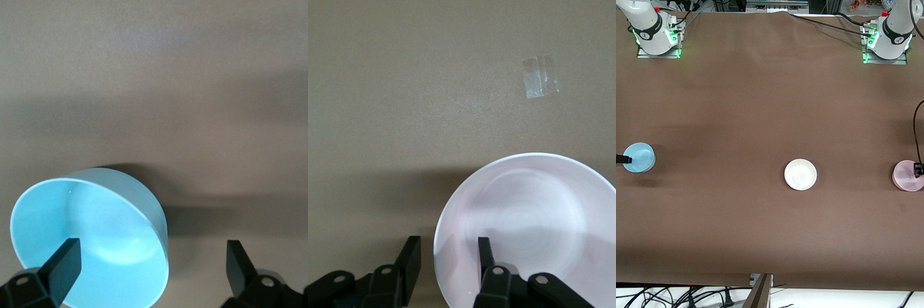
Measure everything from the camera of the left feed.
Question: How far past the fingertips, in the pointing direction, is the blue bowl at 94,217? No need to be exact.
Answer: around 5 cm

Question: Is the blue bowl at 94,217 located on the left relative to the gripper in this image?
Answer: yes

